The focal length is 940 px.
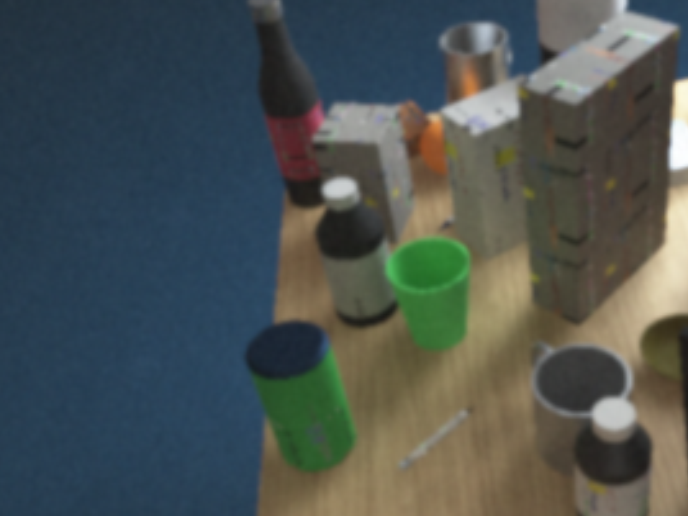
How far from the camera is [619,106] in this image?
0.772m

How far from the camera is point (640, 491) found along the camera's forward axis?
650 millimetres

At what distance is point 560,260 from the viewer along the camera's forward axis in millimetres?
837

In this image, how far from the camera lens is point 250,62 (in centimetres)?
281.6

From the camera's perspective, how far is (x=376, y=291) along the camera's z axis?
899 millimetres

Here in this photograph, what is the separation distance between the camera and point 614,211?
0.833 m

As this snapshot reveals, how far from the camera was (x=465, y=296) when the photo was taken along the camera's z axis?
85.0 cm

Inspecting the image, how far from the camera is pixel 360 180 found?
0.979m
